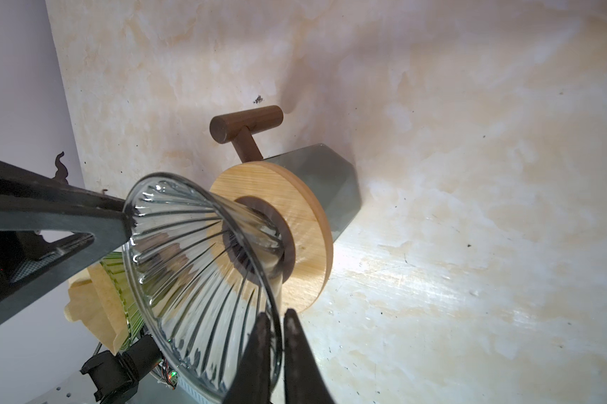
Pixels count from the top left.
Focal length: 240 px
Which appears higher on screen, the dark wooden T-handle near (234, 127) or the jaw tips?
the dark wooden T-handle near (234, 127)
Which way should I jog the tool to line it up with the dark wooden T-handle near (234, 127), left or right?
left
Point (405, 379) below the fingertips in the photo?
yes
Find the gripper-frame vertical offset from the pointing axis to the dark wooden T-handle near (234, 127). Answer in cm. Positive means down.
-4.5
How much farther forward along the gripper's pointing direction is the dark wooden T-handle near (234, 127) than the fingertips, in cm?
11.7
